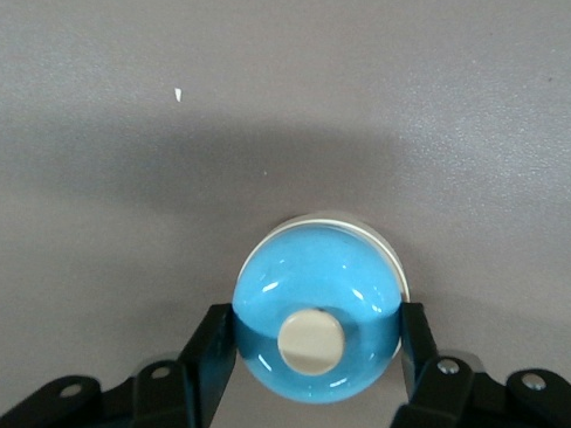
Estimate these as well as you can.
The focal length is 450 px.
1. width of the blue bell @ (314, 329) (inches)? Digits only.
2.1
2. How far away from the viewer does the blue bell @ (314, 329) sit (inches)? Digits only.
5.0
